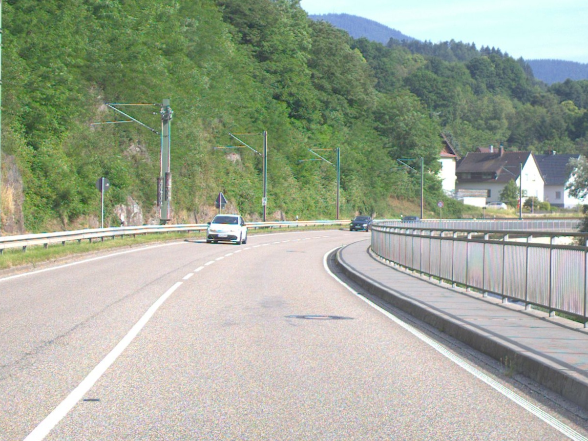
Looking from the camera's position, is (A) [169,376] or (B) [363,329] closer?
(A) [169,376]

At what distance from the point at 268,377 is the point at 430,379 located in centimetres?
155

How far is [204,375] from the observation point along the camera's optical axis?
630 inches

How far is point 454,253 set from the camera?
37.3 m

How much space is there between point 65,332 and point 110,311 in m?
4.89

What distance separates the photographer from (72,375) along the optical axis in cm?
1560

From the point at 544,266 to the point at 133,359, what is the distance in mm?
9461

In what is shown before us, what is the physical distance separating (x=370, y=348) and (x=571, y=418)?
688 cm

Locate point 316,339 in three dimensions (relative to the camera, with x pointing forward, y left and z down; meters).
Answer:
(20.94, -0.28, 1.48)

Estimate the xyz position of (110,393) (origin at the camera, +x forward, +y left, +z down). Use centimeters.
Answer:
(1420, 156, 146)

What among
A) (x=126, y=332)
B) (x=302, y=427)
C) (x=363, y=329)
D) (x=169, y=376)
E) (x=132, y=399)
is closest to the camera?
(x=302, y=427)

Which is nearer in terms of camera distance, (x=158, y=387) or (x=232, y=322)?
(x=158, y=387)

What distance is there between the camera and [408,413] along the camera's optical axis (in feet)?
43.1

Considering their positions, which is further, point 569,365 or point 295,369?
point 295,369

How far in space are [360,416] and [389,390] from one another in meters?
1.96

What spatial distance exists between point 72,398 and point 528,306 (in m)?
14.0

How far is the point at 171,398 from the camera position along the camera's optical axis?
45.6ft

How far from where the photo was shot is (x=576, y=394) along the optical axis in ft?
48.3

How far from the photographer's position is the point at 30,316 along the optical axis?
79.1 ft

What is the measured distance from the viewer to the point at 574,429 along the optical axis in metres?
12.1

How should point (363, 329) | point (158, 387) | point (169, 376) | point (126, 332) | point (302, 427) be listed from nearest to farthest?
point (302, 427)
point (158, 387)
point (169, 376)
point (126, 332)
point (363, 329)

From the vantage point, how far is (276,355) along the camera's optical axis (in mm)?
18475

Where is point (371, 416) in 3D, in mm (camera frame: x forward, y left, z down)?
(12927, -603, 1504)
